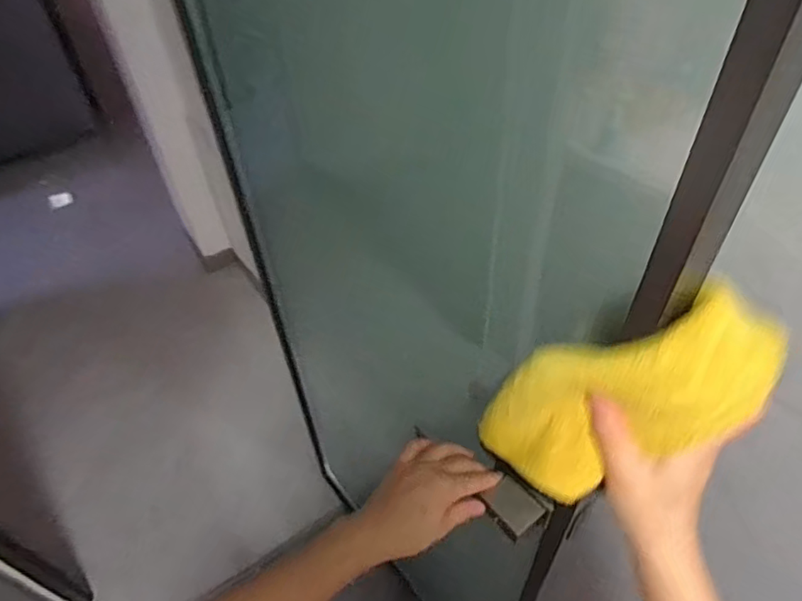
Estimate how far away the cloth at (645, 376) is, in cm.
36.4
